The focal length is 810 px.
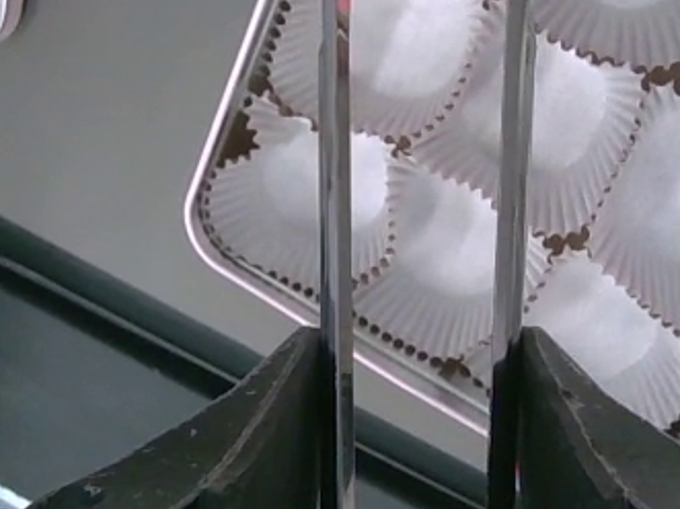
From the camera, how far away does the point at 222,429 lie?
9.7 cm

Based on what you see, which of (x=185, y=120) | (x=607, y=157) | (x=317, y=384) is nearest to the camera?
(x=317, y=384)

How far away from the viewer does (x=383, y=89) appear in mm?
267

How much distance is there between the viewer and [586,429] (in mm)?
93

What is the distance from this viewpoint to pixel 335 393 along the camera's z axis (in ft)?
0.472

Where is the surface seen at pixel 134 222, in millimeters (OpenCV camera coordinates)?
(-87, -14, 358)

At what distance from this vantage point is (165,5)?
31.2 centimetres

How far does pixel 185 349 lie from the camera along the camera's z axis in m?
0.381

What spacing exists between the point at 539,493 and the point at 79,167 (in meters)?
0.293

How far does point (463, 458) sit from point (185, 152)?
0.566ft

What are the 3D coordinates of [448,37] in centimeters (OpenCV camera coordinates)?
(3.4, -6.6, 24.3)

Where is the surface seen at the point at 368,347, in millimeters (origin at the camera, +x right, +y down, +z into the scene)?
(11, 32, 282)

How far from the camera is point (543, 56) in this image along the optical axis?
0.762ft

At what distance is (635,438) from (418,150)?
17.6cm

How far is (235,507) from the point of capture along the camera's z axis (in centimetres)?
7.5

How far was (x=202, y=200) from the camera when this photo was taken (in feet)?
0.910

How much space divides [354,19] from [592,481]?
0.686ft

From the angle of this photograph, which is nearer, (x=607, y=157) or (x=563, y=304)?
(x=607, y=157)

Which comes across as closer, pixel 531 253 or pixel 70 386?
pixel 531 253

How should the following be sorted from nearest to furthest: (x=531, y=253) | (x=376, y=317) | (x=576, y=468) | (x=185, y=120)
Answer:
(x=576, y=468)
(x=531, y=253)
(x=376, y=317)
(x=185, y=120)

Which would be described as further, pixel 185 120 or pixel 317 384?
pixel 185 120

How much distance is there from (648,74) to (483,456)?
0.599 feet

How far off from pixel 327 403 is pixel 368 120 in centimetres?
15.2
